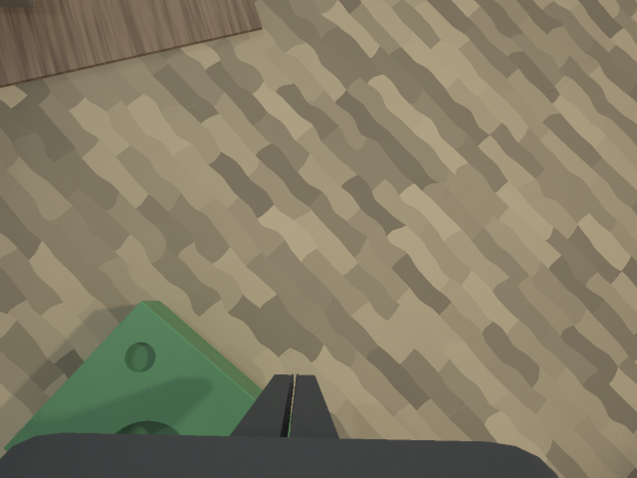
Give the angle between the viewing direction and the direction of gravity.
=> 11°.
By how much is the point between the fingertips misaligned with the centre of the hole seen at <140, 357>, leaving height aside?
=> 0.07 meters.
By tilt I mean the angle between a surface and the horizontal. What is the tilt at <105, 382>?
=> 0°.
